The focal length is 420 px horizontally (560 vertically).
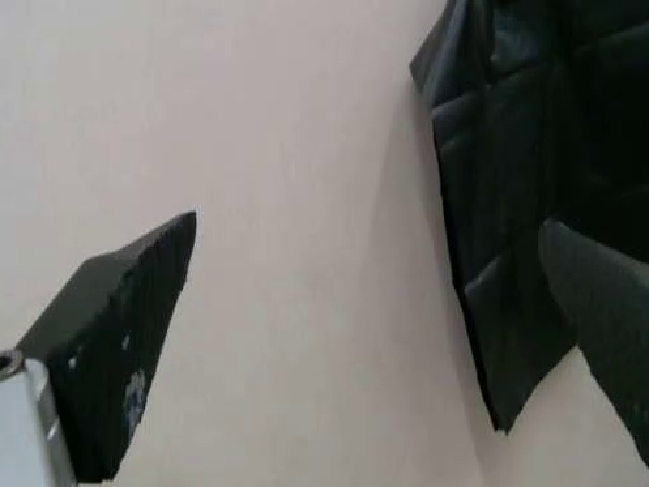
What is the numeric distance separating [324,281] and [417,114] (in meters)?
0.16

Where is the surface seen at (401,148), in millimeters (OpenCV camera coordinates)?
(79, -73, 428)

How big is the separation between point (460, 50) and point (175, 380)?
357mm

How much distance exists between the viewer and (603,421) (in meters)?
0.50

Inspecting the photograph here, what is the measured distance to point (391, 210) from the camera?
0.43m

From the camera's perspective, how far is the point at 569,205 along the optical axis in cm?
43.5

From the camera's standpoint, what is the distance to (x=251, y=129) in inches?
15.97

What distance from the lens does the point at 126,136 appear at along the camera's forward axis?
0.39 m

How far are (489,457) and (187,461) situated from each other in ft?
1.07

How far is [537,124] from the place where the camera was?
0.42m

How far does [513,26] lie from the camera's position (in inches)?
16.15

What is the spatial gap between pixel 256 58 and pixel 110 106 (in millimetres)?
139

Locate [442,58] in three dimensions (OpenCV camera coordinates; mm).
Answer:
(105, -124, 372)

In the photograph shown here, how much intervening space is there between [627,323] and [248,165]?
0.35 metres

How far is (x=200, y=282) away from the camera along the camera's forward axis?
0.41m

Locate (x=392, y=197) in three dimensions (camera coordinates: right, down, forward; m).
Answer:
(0.069, -0.035, 0.429)

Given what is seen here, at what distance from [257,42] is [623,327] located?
370mm

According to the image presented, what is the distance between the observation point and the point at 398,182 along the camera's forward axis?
1.409 feet
